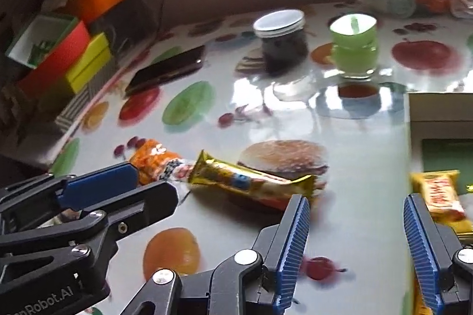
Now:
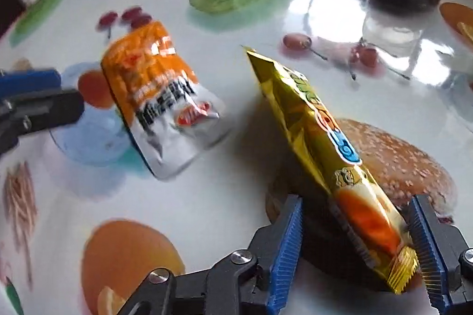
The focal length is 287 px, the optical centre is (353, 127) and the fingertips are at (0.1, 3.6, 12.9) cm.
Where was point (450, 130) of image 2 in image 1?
[336, 127]
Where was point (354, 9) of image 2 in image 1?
[256, 85]
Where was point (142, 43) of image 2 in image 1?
[146, 152]
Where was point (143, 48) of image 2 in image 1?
[148, 154]
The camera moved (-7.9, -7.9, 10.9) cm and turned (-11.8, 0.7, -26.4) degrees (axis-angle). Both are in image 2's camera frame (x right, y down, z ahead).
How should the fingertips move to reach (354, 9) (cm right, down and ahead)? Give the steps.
Same point in image 1: (256, 85)
Lens distortion: too large to triangulate
Estimated depth ≈ 21.7 cm
Right of the camera ≈ 0.0 cm
Down from the camera ≈ -9.5 cm
From the fingertips = (right, down, depth) - fingertips = (0.0, -9.5, 21.7) - (0.1, 3.6, 12.9) = (-0.1, -13.1, 8.8) cm
If I closed now, would that point be between the fingertips? no
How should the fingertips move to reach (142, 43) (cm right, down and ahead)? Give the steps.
Same point in image 1: (146, 152)
Lens distortion: too large to triangulate
Estimated depth ≈ 14.7 cm
Right of the camera ≈ -14.1 cm
Down from the camera ≈ -5.6 cm
From the fingertips = (right, down, depth) - fingertips = (-14.1, -5.6, 14.7) - (0.1, 3.6, 12.9) = (-14.2, -9.2, 1.8) cm
If I closed now, would that point be between the fingertips? no
